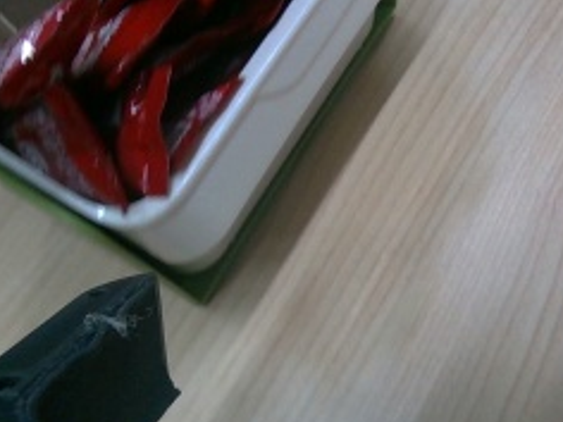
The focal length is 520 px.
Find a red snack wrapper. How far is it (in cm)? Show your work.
Pixel: (53, 134)
Endpoints: (33, 105), (96, 200)
Size in pixels = √((96 - 33)² + (200 - 105)²) = 114 px
Physical size ≈ 2.2 cm
Depth = focal length × physical size / size in pixels = 520 × 2.2 / 114 = 10.0 cm
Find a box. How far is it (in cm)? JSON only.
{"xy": [203, 218], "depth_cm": 12.1}
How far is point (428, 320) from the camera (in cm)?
14.4
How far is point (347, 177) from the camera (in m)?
0.180
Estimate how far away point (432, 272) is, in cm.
15.0
